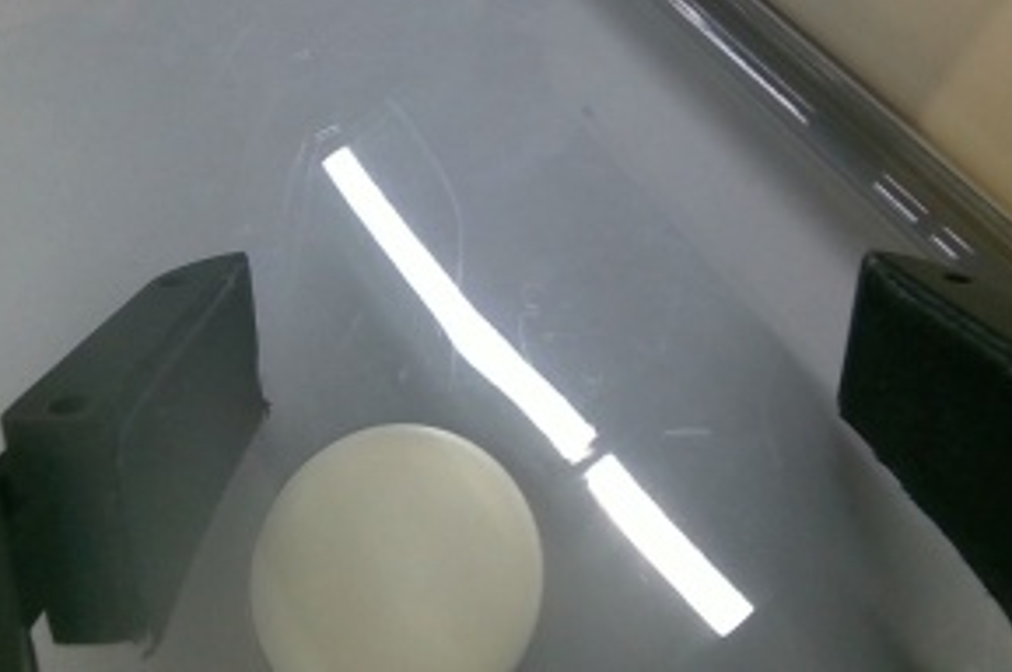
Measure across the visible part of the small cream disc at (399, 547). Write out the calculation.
Physical size ≈ 3.6 cm
Edge pixels: (257, 547), (541, 547)
Apparent size = 541 − 257 = 284 px
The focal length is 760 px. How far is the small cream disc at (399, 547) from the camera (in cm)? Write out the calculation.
Distance from the camera = focal length × physical size ÷ apparent size = 760 × 3.6 ÷ 284 = 9.6 cm
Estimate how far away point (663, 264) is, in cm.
11.8
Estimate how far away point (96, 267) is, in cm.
11.9
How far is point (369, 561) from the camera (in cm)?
9.4
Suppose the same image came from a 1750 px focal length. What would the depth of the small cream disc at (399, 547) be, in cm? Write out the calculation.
Distance from the camera = focal length × physical size ÷ apparent size = 1750 × 3.6 ÷ 284 = 22.2 cm
